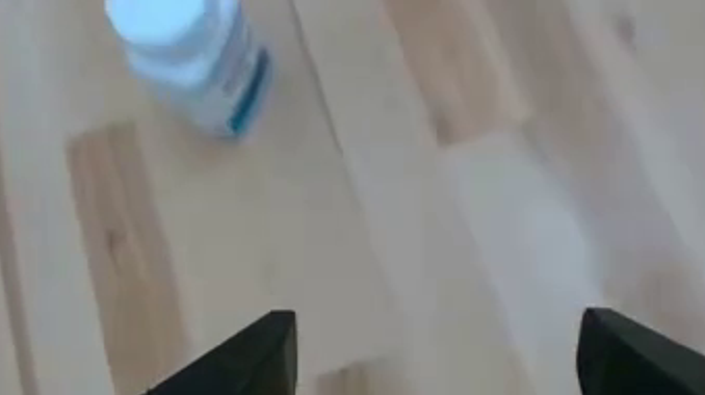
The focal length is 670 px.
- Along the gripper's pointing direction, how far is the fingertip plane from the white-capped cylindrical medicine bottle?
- 0.179 m
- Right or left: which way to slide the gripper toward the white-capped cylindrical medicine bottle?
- left
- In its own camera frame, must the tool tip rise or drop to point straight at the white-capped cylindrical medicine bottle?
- up
